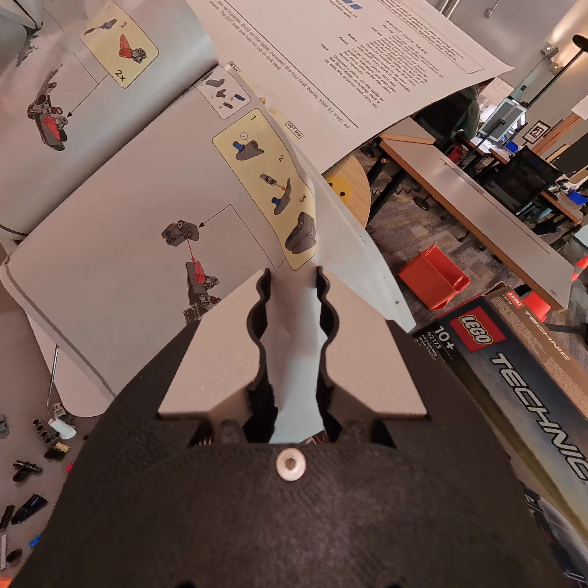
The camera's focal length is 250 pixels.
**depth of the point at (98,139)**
The point at (98,139) has a depth from the camera of 16.1 centimeters.

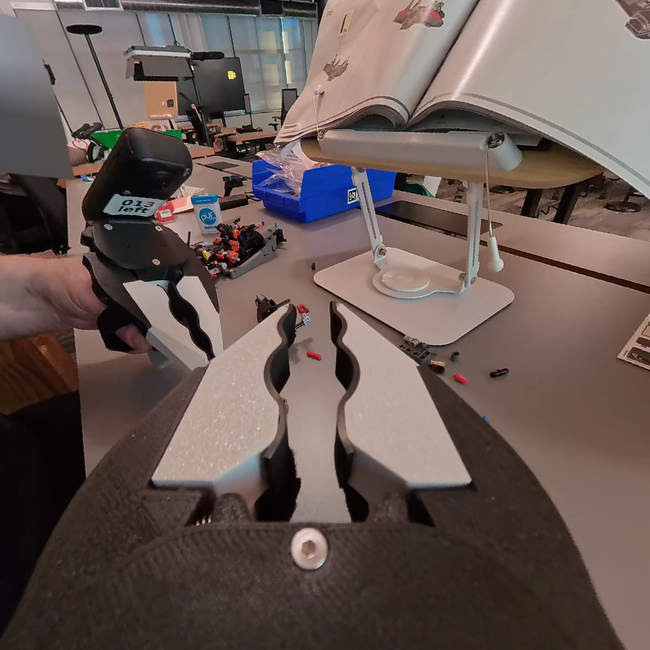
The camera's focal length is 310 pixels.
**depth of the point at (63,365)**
The point at (63,365) has a depth from the camera of 67.9 centimeters.

